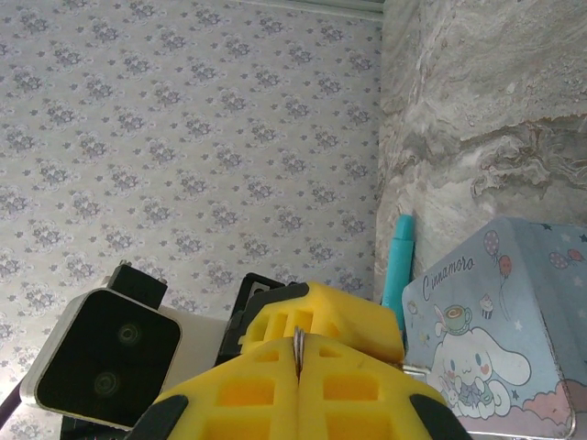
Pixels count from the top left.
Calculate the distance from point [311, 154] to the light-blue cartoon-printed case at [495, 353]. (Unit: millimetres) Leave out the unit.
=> 552
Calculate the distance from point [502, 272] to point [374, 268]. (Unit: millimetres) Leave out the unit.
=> 454
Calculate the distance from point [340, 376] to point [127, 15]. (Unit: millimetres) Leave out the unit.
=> 841
